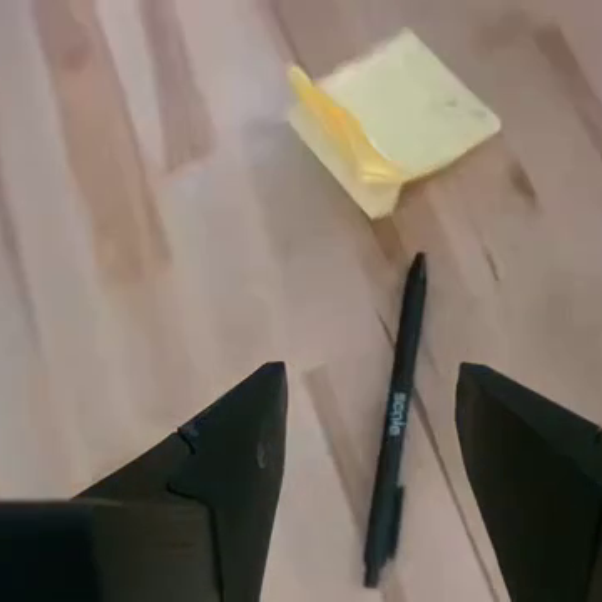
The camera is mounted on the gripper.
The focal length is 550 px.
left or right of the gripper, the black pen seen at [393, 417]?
right

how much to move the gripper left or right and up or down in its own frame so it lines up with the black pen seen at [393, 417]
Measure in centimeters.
1.6 cm to the right, 7.6 cm down

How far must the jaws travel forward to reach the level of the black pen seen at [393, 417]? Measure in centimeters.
10.5 cm

